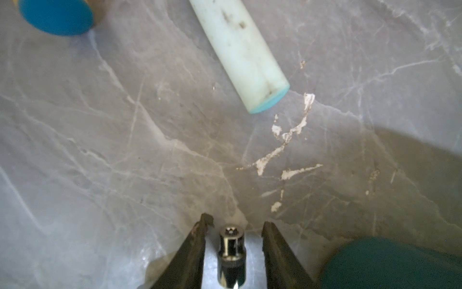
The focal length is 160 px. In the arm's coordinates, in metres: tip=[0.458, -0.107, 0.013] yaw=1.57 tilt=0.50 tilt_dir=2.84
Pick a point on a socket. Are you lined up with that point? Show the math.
Socket: at (232, 247)
Going straight down, the gripper lands at: (232, 231)
Error right in the picture: about -0.002 m
Error up in the picture: about -0.004 m
Picture right, in the arm's axes = (cos(yaw), sin(yaw)) = (cos(1.57), sin(1.57)) = (0.001, 1.000)
Picture up, in the arm's axes = (-sin(yaw), cos(yaw)) = (-1.000, 0.001)
Move = error right * picture right + error up * picture up = -0.002 * (0.001, 1.000) + (-0.004) * (-1.000, 0.001) = (0.004, -0.002) m
Goal = tip + move = (0.458, -0.107) + (0.004, -0.002) = (0.462, -0.109) m
Distance to move = sqrt(0.004^2 + (-0.002)^2) = 0.004 m
Lined up (within 0.02 m)? 0.004 < 0.02, so yes
